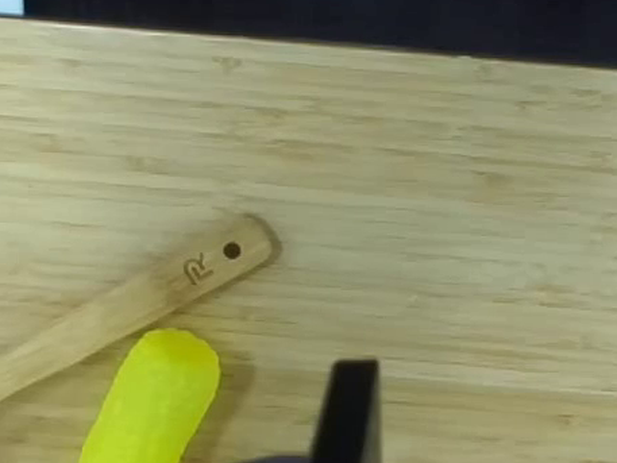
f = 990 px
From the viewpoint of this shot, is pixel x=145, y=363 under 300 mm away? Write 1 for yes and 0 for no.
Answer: 0
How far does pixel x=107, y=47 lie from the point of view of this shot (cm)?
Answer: The depth is 45.2 cm.
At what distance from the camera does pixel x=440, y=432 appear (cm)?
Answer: Somewhere near 47.7 cm.
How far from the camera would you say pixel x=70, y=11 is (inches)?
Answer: Maybe 56.6 in.
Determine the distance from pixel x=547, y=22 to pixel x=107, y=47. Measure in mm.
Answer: Approximately 978 mm.
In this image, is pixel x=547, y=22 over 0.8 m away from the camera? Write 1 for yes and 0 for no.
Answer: 1
